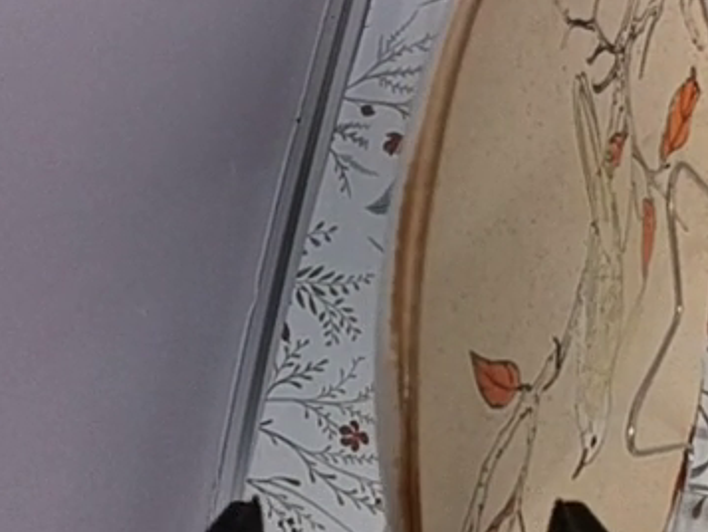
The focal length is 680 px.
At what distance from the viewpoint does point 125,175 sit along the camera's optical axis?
305 mm

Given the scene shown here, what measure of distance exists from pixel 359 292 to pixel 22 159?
160mm

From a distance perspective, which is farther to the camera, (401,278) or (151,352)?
(151,352)

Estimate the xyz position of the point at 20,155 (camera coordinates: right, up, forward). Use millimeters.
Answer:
(-139, 42, 256)

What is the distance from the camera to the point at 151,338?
1.092 feet

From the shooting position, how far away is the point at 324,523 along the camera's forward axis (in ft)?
0.989

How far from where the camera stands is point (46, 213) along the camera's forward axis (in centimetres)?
27.1

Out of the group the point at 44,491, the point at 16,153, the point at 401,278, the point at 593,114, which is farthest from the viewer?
the point at 44,491

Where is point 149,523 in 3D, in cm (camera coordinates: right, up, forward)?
(-11.2, -14.1, 34.2)

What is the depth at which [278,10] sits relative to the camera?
37.1 centimetres

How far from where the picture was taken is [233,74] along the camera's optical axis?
35.2cm

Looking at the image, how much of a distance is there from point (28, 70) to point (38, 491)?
0.616ft

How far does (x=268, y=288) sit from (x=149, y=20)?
14.8 cm

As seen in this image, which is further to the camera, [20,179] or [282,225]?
[282,225]

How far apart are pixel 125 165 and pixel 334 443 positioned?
0.526ft

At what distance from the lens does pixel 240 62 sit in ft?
1.166

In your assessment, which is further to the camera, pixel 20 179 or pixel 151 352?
pixel 151 352

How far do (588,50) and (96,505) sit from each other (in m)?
0.304

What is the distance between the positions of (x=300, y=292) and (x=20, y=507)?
6.73 inches

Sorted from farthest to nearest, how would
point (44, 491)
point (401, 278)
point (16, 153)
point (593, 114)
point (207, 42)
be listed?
point (207, 42)
point (44, 491)
point (16, 153)
point (593, 114)
point (401, 278)

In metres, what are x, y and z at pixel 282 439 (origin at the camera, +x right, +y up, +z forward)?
(-0.035, -0.084, 0.319)

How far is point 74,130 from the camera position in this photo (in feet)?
0.906

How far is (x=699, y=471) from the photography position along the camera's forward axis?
22.7 centimetres
